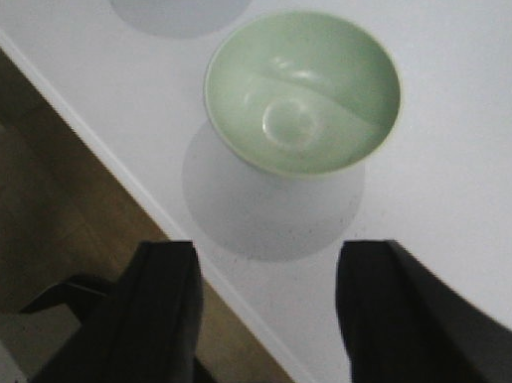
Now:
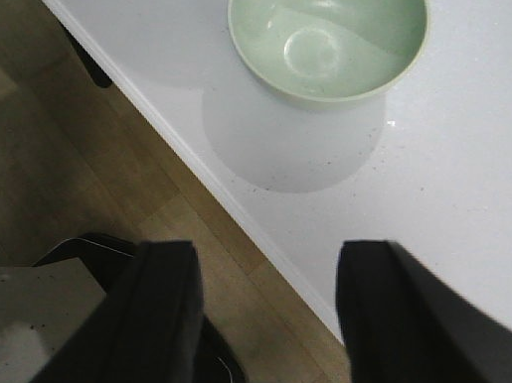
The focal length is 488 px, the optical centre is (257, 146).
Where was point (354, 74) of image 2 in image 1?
[332, 142]
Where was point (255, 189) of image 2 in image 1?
[236, 259]
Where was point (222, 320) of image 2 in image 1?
[213, 364]
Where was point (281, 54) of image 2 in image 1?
[260, 123]
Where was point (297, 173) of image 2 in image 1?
[278, 242]
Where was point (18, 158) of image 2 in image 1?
[4, 200]
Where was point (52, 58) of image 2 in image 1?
[39, 98]
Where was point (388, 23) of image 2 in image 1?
[362, 94]
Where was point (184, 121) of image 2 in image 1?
[166, 191]
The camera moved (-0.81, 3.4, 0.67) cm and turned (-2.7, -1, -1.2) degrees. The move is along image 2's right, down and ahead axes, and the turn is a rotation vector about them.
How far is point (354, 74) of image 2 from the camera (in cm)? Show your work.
Match in image 1: (332, 142)
Lens distortion: small
Without the rotation = (332, 142) rotated by (2.7, 1, 1.2) degrees = (341, 121)
Disparity in y = 121 − 74 = 47 px
Pixels from centre = 121 − 146 = -25 px
Depth = (focal length × move down − pixels from centre × move ahead) ÷ disparity = (488 × 3.4 − (-25) × 0.67) ÷ 47 = (1659.2 − (-16.75)) ÷ 47 = 1675.95 ÷ 47 = 35.7 cm
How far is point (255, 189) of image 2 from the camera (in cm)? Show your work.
Match in image 1: (236, 259)
Lens distortion: small
Without the rotation = (236, 259) rotated by (2.7, 1, 1.2) degrees = (243, 235)
Disparity in y = 235 − 189 = 46 px
Pixels from centre = 235 − 146 = 89 px
Depth = (focal length × move down − pixels from centre × move ahead) ÷ disparity = (488 × 3.4 − 89 × 0.67) ÷ 46 = (1659.2 − 59.63) ÷ 46 = 1599.57 ÷ 46 = 34.8 cm
